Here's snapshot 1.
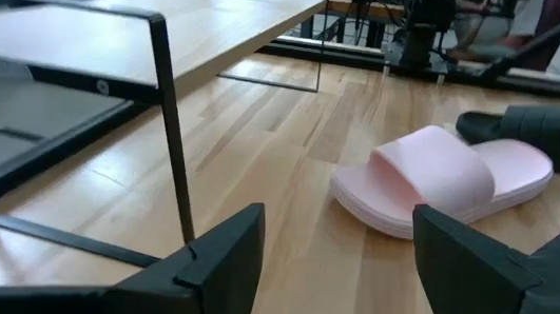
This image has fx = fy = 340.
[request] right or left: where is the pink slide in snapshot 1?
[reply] Right
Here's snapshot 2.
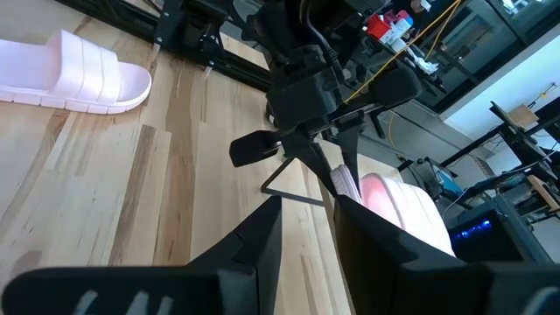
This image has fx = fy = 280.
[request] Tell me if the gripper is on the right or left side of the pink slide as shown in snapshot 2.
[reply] Right
